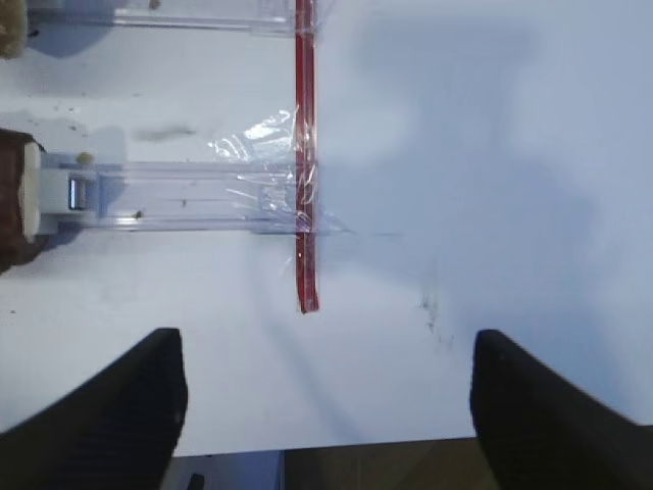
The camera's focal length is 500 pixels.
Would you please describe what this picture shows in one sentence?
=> Two dark gripper fingers reach over a white surface where clear plastic pieces lie across a thin red strip, with some clear tape and brown objects at the left edge.
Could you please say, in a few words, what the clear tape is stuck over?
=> The red strip and clear plastic piece
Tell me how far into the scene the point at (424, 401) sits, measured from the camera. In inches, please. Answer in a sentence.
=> Its depth is about 11.2 inches.
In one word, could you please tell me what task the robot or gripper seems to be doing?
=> Grasping
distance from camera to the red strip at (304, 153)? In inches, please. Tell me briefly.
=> 10.9 inches or so.
